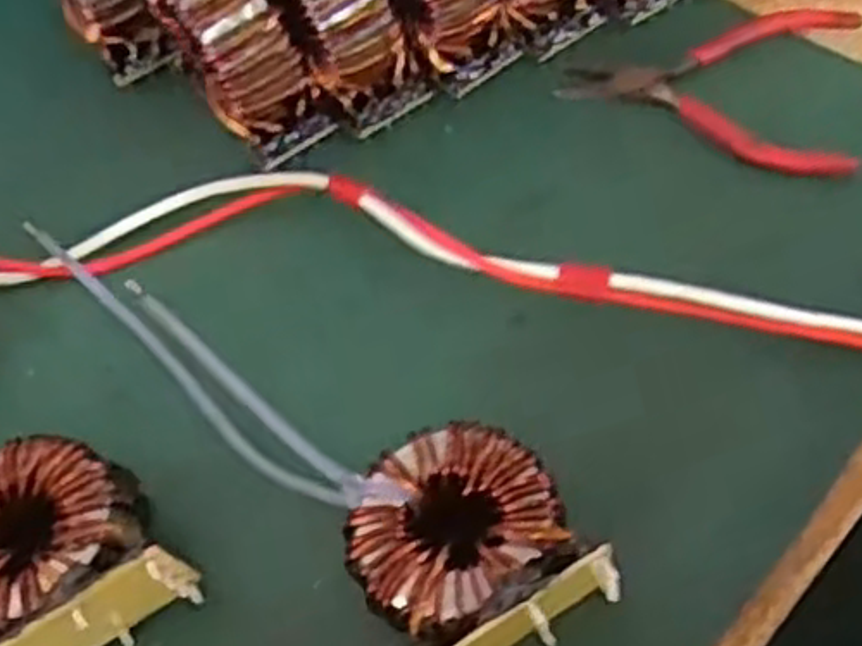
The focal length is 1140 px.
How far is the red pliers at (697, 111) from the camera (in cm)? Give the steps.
Edge pixels: (557, 92), (861, 16)
Actual span parallel to the image plane ≈ 13.1 cm
Span in the image = √((861 − 557)² + (92 − 16)²) = 313 px
Distance = focal length × actual span ÷ span in the image = 1140 × 13.1 ÷ 313 = 47.7 cm
